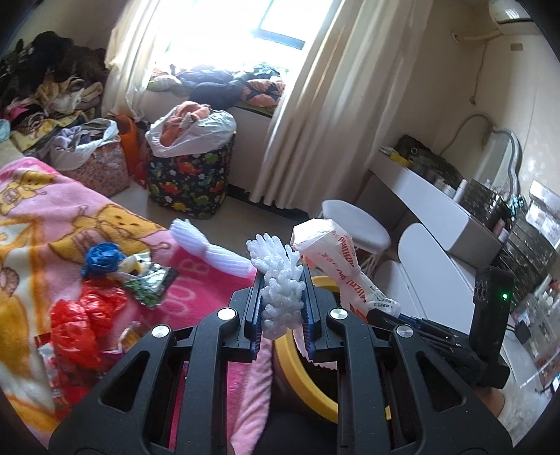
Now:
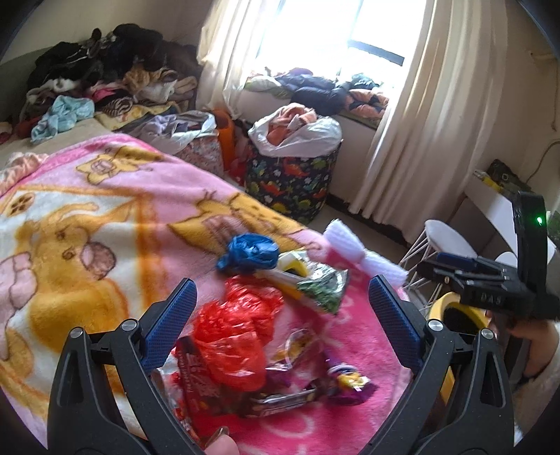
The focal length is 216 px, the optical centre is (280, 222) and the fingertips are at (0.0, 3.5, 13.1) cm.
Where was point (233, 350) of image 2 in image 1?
[66, 333]
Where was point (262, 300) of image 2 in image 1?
[101, 298]
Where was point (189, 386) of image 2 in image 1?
[58, 365]
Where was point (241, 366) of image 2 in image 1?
[72, 345]
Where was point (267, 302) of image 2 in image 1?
[107, 299]
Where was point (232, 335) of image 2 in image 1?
[66, 322]
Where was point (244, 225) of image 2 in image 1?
[102, 235]
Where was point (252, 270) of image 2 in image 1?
[102, 274]
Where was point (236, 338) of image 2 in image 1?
[67, 324]
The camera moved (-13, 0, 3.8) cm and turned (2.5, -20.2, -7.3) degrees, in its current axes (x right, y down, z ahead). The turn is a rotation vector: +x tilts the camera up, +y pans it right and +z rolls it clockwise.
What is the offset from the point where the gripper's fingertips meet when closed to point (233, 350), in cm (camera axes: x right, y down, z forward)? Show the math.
Same point in image 1: (66, 333)
Lens distortion: too large to triangulate
Estimated depth ≈ 12.1 cm
Right of the camera ≈ -3.0 cm
Down from the camera ≈ 8.4 cm
Offset = (right, down, depth) - fingertips = (-3.0, 8.4, 12.1) - (0.0, 3.5, 13.1) = (-3.0, 4.9, -1.0) cm
Is that point where the fingertips would close? no
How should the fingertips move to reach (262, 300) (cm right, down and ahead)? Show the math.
Same point in image 1: (101, 298)
Lens distortion: too large to triangulate
Estimated depth ≈ 20.9 cm
Right of the camera ≈ -1.8 cm
Down from the camera ≈ 8.0 cm
Offset = (right, down, depth) - fingertips = (-1.8, 8.0, 20.9) - (0.0, 3.5, 13.1) = (-1.8, 4.5, 7.8) cm
Is that point where the fingertips would close? no
